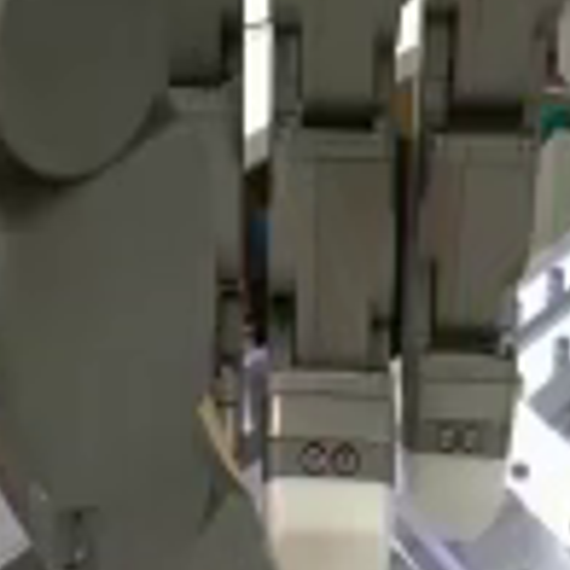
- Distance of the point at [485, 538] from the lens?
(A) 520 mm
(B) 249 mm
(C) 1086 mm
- (B)
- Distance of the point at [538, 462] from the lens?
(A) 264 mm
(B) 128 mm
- (A)
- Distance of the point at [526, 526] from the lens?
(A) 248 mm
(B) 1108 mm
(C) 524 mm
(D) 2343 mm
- (A)
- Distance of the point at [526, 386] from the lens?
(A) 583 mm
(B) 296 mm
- (B)
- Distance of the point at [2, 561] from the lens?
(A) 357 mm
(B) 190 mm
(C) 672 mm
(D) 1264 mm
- (B)
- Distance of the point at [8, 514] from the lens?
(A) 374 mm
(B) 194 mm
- (B)
